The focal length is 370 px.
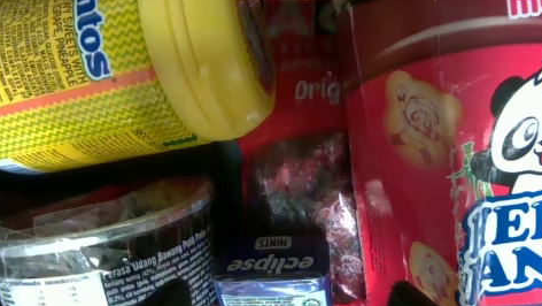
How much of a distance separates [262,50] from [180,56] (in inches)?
1.19

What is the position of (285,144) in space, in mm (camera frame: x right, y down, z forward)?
(5, -3, 132)

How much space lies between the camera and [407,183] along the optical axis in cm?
9.1

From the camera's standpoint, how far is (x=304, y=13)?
0.128m

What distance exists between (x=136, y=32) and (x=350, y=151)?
7.0 centimetres

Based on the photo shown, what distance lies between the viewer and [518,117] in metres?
0.081

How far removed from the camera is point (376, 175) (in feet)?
0.329

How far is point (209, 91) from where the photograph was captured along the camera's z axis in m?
0.092

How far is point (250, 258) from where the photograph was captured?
0.127 meters

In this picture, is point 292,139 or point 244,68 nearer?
point 244,68

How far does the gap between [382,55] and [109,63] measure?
64mm

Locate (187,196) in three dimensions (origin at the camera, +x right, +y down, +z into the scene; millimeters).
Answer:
(-26, 14, 117)

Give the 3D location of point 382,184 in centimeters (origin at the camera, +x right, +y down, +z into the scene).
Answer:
(3.0, 0.8, 9.9)

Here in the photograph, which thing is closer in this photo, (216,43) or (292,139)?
(216,43)

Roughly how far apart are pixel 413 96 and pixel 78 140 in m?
0.088

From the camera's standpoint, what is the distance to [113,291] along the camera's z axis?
0.341 ft

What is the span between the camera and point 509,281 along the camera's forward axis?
0.091 m

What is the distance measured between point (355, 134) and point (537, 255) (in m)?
0.056

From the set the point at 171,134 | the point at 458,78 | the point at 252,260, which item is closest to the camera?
the point at 458,78

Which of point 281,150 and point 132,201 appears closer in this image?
point 132,201

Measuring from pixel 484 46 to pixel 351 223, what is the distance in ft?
0.250

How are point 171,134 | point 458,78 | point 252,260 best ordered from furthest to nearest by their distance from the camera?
point 252,260
point 171,134
point 458,78

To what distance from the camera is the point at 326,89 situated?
12.5 centimetres
